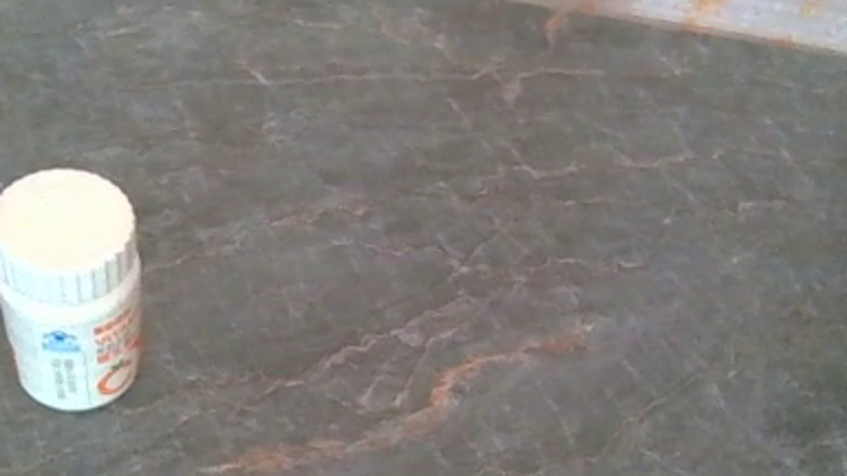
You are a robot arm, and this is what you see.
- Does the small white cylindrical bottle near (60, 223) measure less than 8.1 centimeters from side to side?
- yes
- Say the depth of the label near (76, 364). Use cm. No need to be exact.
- around 28 centimeters
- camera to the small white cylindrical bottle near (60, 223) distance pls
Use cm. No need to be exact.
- around 25 centimeters
